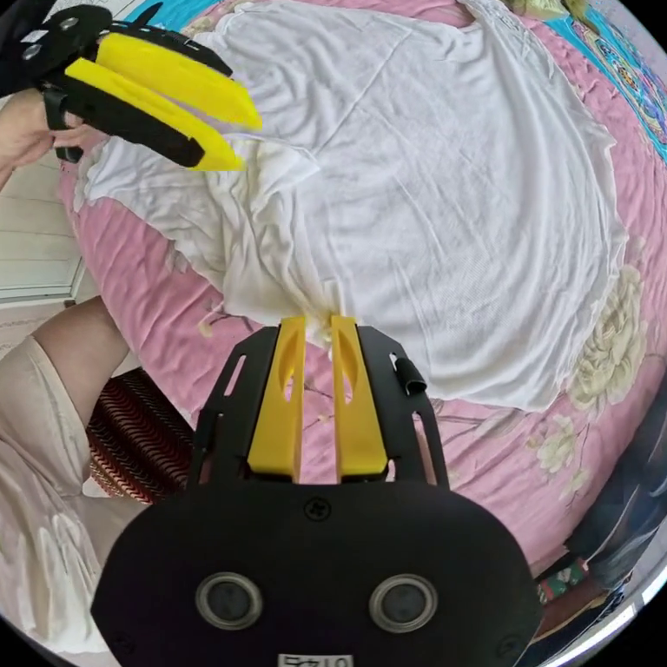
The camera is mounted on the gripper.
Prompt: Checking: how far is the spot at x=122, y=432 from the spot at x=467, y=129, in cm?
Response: 76.6cm or so.

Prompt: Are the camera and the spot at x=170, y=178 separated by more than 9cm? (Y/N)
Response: Y

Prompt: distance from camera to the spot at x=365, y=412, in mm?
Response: Approximately 74mm.

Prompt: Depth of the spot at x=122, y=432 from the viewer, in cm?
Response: It's roughly 38.9cm from the lens.

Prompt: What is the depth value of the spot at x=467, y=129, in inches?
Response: Maybe 6.2in.

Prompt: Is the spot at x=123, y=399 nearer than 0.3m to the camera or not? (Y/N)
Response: N

